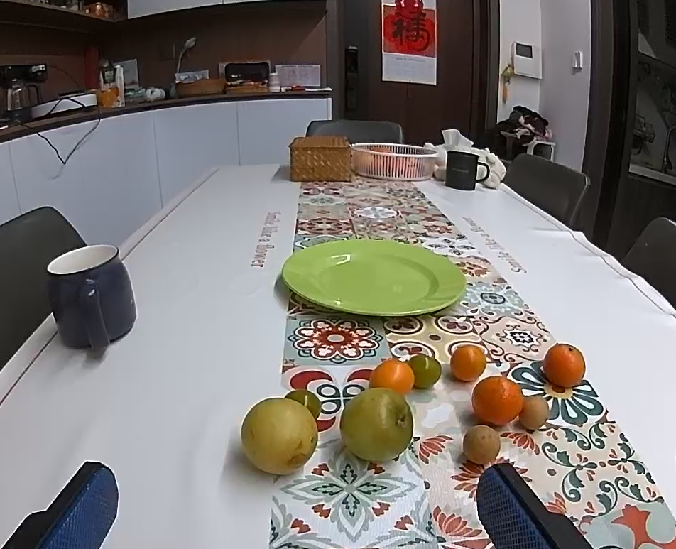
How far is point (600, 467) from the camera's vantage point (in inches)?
10.25

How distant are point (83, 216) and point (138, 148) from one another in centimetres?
58.8

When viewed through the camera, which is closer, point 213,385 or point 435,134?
point 213,385

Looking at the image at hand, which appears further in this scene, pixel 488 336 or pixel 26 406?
pixel 488 336

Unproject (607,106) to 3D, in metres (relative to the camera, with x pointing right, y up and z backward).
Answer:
(1.290, 0.847, -1.698)

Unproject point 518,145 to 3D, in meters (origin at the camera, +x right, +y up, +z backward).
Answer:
(0.984, 0.726, -2.186)

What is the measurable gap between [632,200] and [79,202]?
246.5cm

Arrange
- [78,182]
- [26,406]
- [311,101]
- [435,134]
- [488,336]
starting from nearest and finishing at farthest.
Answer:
[26,406] → [488,336] → [78,182] → [311,101] → [435,134]

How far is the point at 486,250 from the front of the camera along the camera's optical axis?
0.667 metres

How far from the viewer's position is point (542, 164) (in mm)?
1057

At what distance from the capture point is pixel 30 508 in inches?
7.96

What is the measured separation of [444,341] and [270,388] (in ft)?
0.583

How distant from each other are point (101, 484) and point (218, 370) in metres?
0.277

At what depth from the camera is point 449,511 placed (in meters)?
0.232

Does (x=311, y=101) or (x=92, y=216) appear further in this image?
(x=311, y=101)

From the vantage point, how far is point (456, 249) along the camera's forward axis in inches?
26.17

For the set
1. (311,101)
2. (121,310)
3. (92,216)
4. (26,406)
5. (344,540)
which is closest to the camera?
(344,540)

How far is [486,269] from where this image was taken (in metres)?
0.595

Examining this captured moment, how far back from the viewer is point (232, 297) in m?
0.490

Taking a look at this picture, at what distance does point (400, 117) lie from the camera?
8.159ft

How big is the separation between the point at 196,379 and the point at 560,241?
0.698 meters

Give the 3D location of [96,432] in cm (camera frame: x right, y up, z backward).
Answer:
(-18.3, -11.5, -27.9)

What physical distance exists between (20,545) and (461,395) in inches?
12.99
